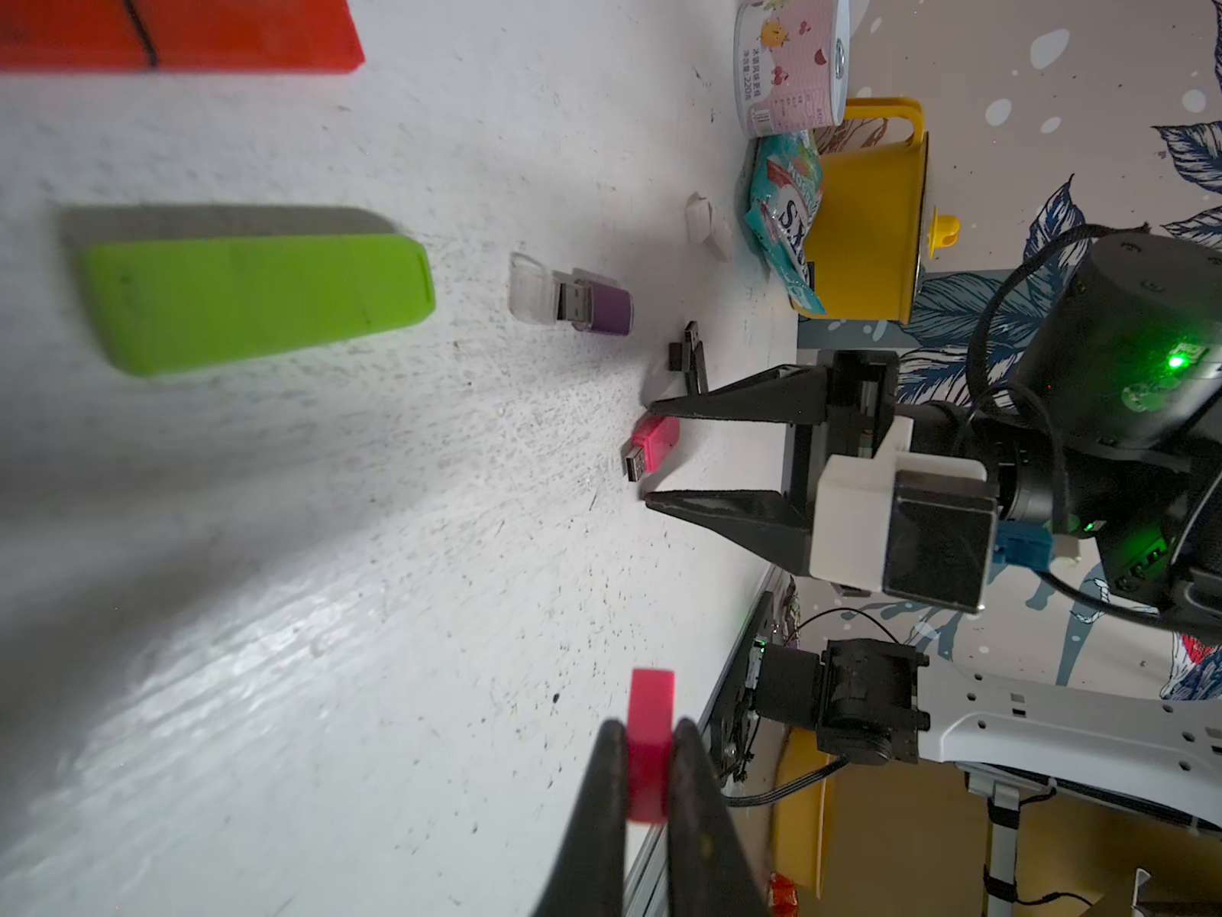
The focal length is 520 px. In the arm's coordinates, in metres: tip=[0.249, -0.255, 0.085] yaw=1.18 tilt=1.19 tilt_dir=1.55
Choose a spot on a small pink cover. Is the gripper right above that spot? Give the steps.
Small pink cover: pixel (650, 708)
Going straight down, the gripper lands at: (378, 661)
Offset right in the image ≈ 0.000 m
Offset up in the image ≈ 0.006 m (as if seen from straight overhead; perspective puts the point's pixel below the landing spot)
Image right, in the arm's axes = (cos(yaw), sin(yaw)) = (cos(1.18), sin(1.18)) = (0.381, 0.925)
Image up, in the arm's axes = (-sin(yaw), cos(yaw)) = (-0.925, 0.381)
Move = offset right · image right + offset up · image up = 0.000 · (0.381, 0.925) + 0.006 · (-0.925, 0.381) = (-0.006, 0.002) m
Goal = tip + move = (0.249, -0.255) + (-0.006, 0.002) = (0.243, -0.253) m
Length of the move = √((-0.006)² + 0.002²) = 0.006 m
Lined up (within 0.02 m)? 0.006 < 0.02, so yes
